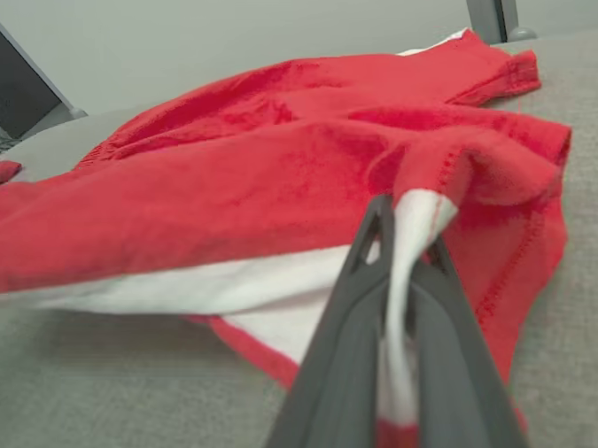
When you look at this photo, can you tell me which of the two, the surface at (171, 0) or the surface at (572, 78), is positioned farther away from the camera that took it? Return JSON. Answer: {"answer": "surface at (171, 0)"}
Depth to the surface at (485, 3), please. Give it in cm. Return JSON. Answer: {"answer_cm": 51.7}
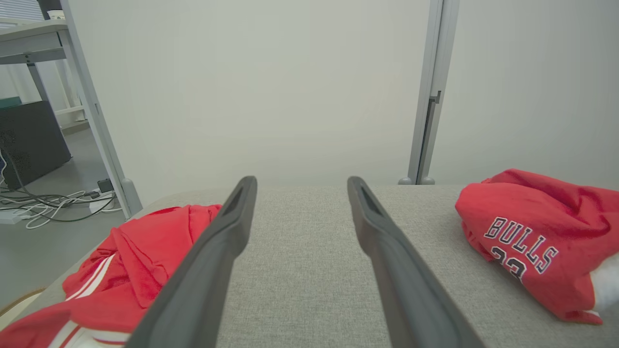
When you look at this photo, can you tell me which of the two, the surface at (298, 214) or the surface at (91, 274), is positioned farther away from the camera that took it? Return JSON. Answer: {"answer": "surface at (298, 214)"}
Depth to the surface at (157, 184), please. Give it in cm. Return JSON. Answer: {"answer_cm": 83.2}
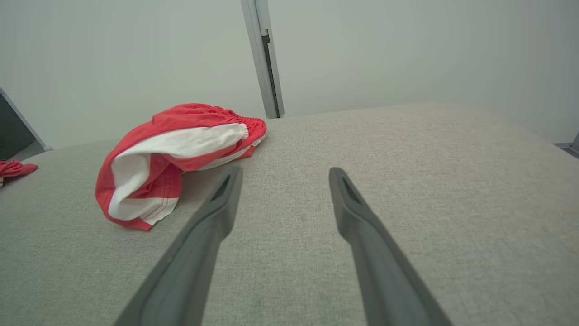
Depth to the surface at (160, 31), please. Give it in cm. Return JSON. Answer: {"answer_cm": 61.6}
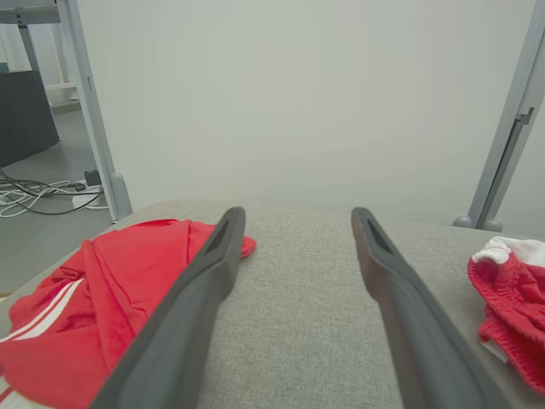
Depth to the surface at (335, 261), please. Give it in cm. Return JSON. Answer: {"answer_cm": 29.9}
